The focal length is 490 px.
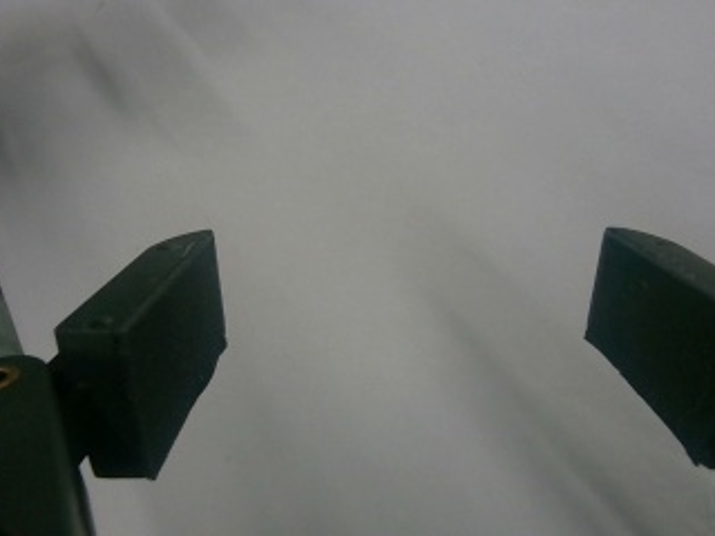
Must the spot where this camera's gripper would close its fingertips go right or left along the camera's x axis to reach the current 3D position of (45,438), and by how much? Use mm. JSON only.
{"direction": "left", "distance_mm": 49}

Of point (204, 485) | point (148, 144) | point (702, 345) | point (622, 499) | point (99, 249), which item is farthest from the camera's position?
point (148, 144)

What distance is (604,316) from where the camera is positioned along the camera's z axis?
9.6 centimetres

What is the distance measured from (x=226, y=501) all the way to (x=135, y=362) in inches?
4.74

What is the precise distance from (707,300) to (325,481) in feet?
0.425

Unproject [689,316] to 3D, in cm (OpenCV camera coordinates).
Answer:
(5.3, 0.8, 7.5)

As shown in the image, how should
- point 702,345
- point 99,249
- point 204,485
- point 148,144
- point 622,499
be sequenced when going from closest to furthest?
point 702,345, point 622,499, point 204,485, point 99,249, point 148,144

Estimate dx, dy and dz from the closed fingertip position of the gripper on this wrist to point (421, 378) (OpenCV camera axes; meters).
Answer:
(0.010, 0.032, 0.056)

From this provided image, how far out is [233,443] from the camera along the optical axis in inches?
7.00

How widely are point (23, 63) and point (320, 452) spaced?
1.135ft

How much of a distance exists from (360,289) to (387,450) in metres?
0.060

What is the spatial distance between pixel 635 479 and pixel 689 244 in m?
0.080

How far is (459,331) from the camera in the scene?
0.562 ft

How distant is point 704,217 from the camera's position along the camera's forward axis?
16.3 cm

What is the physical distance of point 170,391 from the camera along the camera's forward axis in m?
0.082

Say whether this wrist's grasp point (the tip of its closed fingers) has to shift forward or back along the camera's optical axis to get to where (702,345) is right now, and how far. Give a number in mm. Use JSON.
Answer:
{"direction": "back", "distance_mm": 40}

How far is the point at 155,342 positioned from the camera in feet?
0.250

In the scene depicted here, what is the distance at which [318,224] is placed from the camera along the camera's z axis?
0.209m

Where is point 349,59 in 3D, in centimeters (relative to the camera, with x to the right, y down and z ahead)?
(-0.4, -10.7, 24.9)

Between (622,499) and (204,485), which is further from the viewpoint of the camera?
(204,485)

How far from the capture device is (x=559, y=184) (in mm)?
185

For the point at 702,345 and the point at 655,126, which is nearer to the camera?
the point at 702,345

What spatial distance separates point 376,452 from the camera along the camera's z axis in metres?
0.162

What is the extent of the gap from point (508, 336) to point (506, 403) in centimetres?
2.3

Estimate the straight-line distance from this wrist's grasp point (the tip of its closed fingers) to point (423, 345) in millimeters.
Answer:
66

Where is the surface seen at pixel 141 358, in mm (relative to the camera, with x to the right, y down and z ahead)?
(-32, 13, 72)

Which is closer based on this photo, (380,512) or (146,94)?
(380,512)
